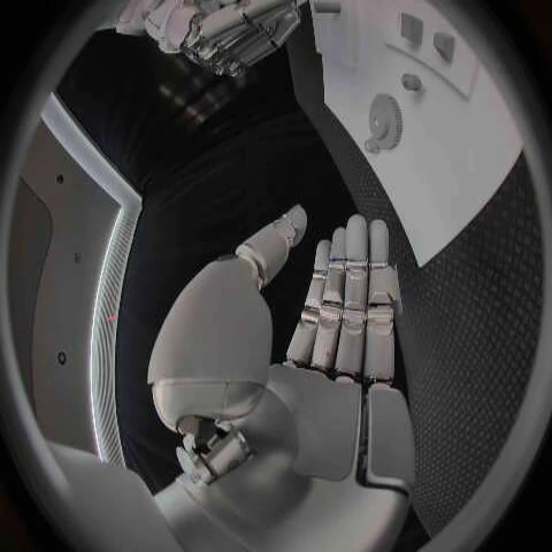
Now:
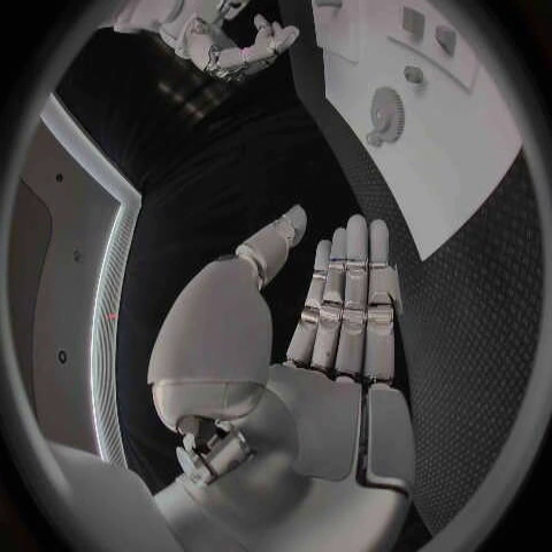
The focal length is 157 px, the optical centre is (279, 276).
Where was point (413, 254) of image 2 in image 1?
[410, 261]
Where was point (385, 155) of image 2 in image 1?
[383, 162]
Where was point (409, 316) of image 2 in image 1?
[407, 320]
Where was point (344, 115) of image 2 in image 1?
[343, 121]
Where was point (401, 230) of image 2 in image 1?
[399, 236]
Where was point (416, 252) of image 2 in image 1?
[414, 258]
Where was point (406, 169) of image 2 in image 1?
[404, 176]
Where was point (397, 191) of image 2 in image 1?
[395, 197]
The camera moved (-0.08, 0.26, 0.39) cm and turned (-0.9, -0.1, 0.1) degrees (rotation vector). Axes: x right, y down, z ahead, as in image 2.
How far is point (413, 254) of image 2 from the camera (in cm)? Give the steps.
Match in image 1: (410, 261)
Lens distortion: too large to triangulate
Estimated depth ~ 17.3 cm
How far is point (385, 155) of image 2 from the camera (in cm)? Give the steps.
Match in image 1: (383, 162)
Lens distortion: too large to triangulate
Estimated depth ~ 17.1 cm
